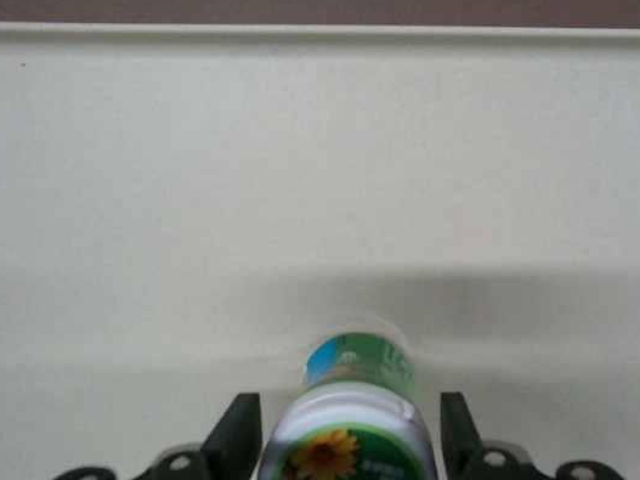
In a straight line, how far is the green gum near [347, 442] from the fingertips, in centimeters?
About 2.2 cm
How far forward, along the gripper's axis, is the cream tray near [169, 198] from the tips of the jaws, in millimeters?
About 66 mm
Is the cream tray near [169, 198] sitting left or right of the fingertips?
Left
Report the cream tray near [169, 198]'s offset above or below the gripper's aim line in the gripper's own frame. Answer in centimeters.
Up 6.8 cm
